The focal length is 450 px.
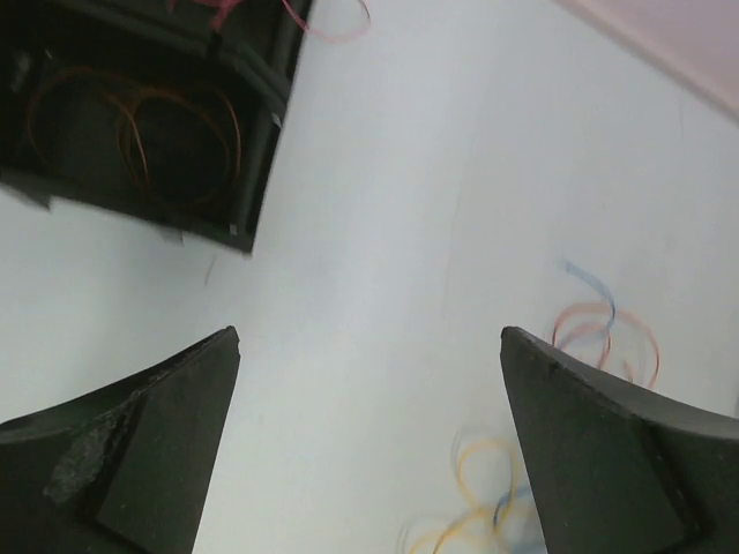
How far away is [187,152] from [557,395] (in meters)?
0.329

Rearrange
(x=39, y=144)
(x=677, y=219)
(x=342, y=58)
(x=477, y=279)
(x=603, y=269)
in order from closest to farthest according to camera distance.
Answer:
(x=39, y=144) < (x=342, y=58) < (x=477, y=279) < (x=603, y=269) < (x=677, y=219)

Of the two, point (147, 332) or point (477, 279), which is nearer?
point (147, 332)

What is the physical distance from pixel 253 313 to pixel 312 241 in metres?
0.076

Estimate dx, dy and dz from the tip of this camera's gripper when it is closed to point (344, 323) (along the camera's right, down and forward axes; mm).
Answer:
(-23, 19, 235)

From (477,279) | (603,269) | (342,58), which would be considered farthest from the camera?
(603,269)

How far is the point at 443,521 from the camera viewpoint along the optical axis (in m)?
0.408

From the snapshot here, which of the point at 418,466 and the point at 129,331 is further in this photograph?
the point at 418,466

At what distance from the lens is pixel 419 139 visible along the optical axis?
0.414 meters

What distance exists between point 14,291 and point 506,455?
1.403 ft

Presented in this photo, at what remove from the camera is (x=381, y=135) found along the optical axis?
0.402 m

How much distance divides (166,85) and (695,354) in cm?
61.0

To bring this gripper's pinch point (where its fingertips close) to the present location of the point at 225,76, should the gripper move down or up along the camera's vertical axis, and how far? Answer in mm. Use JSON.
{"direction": "up", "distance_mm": 163}

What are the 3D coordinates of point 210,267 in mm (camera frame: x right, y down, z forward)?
(-127, -11, 351)

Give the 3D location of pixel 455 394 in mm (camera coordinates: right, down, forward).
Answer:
(76, 105, 417)

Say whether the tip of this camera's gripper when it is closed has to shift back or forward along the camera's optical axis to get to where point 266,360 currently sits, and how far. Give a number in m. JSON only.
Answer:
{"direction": "forward", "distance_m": 0.213}

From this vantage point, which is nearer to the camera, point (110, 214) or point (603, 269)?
point (110, 214)

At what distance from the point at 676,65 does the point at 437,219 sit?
37.3cm

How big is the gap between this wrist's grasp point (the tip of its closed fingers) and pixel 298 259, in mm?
235

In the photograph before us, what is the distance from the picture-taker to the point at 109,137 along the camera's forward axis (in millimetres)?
328

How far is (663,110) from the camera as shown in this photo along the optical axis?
1.693ft

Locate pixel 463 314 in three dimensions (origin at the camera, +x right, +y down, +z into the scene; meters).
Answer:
(0.084, 0.032, 0.422)

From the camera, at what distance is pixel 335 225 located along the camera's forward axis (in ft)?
1.263

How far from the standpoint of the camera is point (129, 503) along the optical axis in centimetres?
8.3

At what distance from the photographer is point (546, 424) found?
0.363ft

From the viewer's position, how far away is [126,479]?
0.267 ft

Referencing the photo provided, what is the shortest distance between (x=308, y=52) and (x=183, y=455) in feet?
1.196
